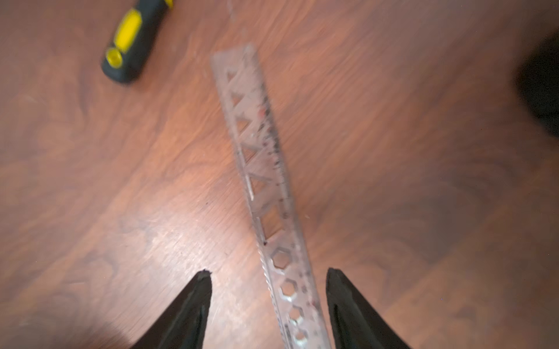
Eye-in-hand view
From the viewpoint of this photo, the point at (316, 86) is 0.128 m away.
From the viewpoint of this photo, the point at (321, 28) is 0.126 m away.
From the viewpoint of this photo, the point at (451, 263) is 0.135 m away.
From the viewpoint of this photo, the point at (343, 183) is 0.132 m away.
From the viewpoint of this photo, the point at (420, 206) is 0.132 m away.
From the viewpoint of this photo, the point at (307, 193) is 0.132 m away.
